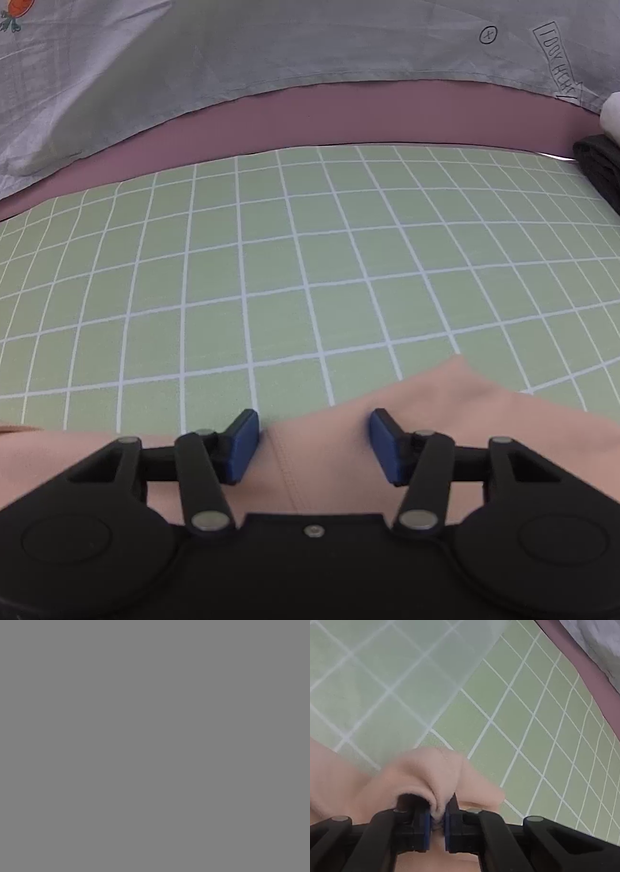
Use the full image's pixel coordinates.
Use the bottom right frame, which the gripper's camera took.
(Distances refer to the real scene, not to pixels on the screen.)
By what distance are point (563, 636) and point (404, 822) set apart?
0.323 m

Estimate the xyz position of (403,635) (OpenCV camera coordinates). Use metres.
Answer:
(-0.048, -0.086, 0.204)

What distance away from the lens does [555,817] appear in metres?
0.263

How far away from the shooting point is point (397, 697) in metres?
0.190

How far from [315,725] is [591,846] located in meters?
0.156

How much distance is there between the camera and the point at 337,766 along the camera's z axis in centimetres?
13.9

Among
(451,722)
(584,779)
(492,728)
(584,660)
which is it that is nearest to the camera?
(451,722)

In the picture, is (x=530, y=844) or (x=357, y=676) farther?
(x=357, y=676)

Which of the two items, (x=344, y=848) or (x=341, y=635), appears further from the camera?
(x=341, y=635)

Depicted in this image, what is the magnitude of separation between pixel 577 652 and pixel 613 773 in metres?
0.177

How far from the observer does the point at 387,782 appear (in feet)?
0.459

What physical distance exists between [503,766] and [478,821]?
133 mm

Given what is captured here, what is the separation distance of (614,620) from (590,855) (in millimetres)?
329

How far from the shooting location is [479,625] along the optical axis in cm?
25.9

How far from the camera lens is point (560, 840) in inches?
3.38

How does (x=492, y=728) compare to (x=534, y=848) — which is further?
(x=492, y=728)

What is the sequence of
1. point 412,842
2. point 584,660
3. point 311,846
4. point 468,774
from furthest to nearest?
point 584,660 → point 468,774 → point 412,842 → point 311,846

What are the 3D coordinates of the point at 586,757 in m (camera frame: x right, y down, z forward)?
(0.149, 0.015, 0.322)

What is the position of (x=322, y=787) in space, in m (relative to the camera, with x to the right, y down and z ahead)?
(-0.072, 0.022, 0.130)

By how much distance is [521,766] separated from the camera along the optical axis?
0.815 feet

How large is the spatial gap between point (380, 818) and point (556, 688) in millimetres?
275

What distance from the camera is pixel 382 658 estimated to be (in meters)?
0.190

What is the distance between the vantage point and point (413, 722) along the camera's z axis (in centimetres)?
19.3
